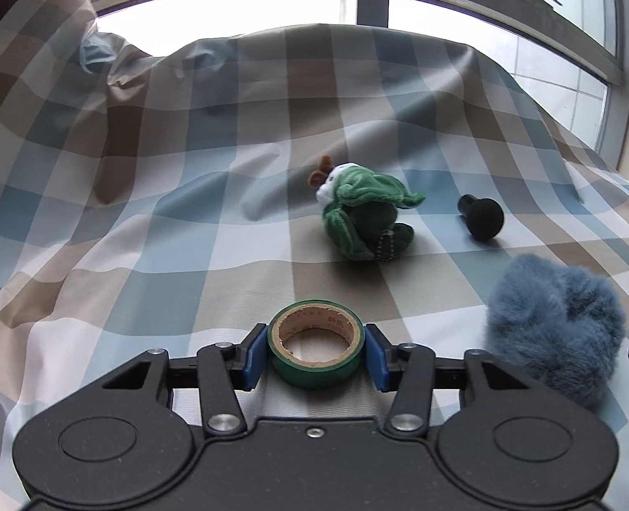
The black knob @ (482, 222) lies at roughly 9.4in from the camera.
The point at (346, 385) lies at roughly 5.4in from the camera.
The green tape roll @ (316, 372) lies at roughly 4.8in from the camera.
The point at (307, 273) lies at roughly 8.3in from the camera.
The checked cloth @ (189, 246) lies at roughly 9.2in from the camera.
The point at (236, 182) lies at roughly 11.4in from the camera.
